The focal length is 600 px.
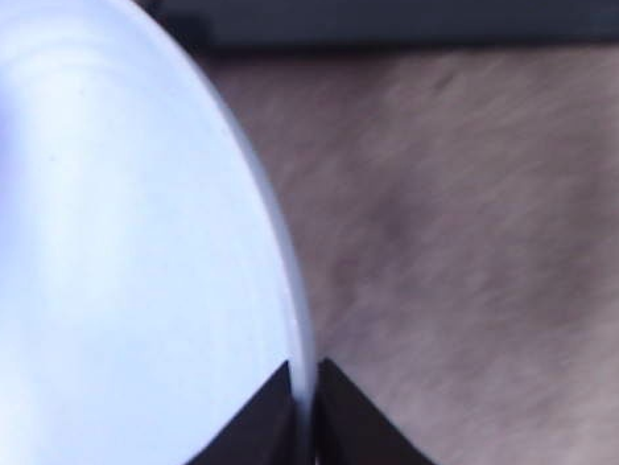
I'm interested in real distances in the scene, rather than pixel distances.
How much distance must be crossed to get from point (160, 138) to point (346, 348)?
0.415 feet

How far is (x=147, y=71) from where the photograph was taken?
0.453 ft

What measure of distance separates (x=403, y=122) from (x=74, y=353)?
14.6cm

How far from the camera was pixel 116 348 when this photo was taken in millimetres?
166

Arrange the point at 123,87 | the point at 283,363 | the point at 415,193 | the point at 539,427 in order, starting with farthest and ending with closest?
the point at 415,193
the point at 539,427
the point at 123,87
the point at 283,363

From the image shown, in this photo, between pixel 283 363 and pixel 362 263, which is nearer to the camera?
pixel 283 363

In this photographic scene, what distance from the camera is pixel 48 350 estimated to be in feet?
0.61

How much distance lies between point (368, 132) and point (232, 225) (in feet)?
0.42

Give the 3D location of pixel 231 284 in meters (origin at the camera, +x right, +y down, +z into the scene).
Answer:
(-0.018, 0.012, 0.135)

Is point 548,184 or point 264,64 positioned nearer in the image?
point 548,184

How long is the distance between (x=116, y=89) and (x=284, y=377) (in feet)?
0.28

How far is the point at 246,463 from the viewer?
0.08 m

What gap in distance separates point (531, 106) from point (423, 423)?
0.12 m

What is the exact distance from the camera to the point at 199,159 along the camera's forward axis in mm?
134

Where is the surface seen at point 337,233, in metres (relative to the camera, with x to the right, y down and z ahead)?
(0.011, 0.000, 0.246)

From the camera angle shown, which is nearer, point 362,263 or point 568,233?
point 568,233

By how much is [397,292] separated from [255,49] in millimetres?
134

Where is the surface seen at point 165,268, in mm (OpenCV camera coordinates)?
(-36, 9, 149)

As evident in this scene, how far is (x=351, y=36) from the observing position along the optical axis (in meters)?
0.25

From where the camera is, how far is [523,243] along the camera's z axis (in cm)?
20.6

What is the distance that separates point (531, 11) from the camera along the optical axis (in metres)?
0.21

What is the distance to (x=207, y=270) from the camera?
0.14 m

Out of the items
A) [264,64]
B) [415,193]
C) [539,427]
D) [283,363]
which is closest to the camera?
[283,363]
